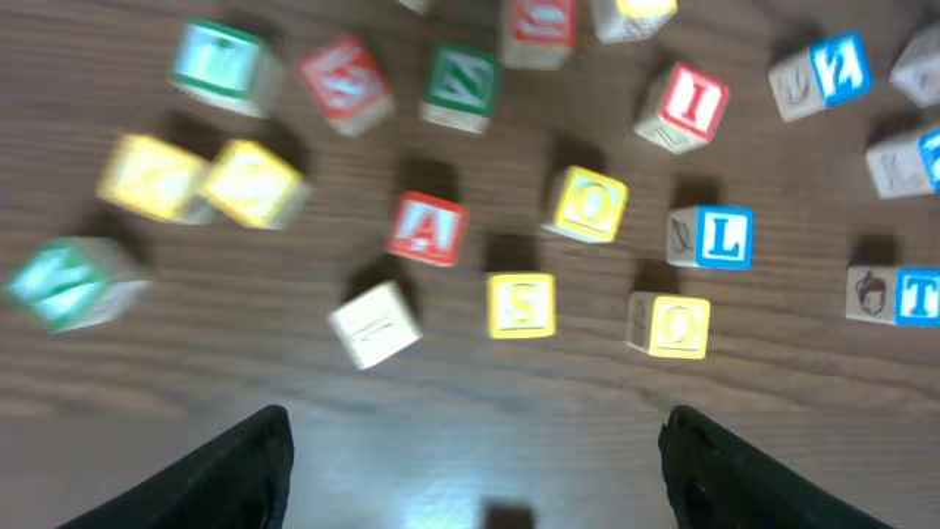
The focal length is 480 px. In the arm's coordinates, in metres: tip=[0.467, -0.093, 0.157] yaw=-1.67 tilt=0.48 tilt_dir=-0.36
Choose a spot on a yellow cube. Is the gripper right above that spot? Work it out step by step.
Yellow cube: pixel (520, 291)
Where the gripper would land: (430, 331)
Offset right in the image ≈ 0.041 m
Offset up in the image ≈ 0.022 m
Image right, in the arm's axes = (cos(yaw), sin(yaw)) = (cos(-1.67), sin(-1.67)) = (-0.099, -0.995)
Image up, in the arm's axes = (-sin(yaw), cos(yaw)) = (0.995, -0.099)
Move = offset right * image right + offset up * image up = 0.041 * (-0.099, -0.995) + 0.022 * (0.995, -0.099) = (0.018, -0.043) m
Goal = tip + move = (0.467, -0.093) + (0.018, -0.043) = (0.485, -0.136) m
Length of the move = sqrt(0.018^2 + (-0.043)^2) = 0.047 m
Lined up (within 0.02 m)? 0.047 >= 0.02, so no
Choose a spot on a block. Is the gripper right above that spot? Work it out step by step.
Block: pixel (341, 74)
Where the gripper would land: (430, 331)
Offset right in the image ≈ -0.042 m
Offset up in the image ≈ 0.119 m
Image right, in the arm's axes = (cos(yaw), sin(yaw)) = (cos(-1.67), sin(-1.67)) = (-0.099, -0.995)
Image up, in the arm's axes = (-sin(yaw), cos(yaw)) = (0.995, -0.099)
Move = offset right * image right + offset up * image up = -0.042 * (-0.099, -0.995) + 0.119 * (0.995, -0.099) = (0.123, 0.030) m
Goal = tip + move = (0.467, -0.093) + (0.123, 0.030) = (0.590, -0.063) m
Length of the move = sqrt(0.123^2 + 0.030^2) = 0.127 m
Lined up (within 0.02 m)? 0.127 >= 0.02, so no
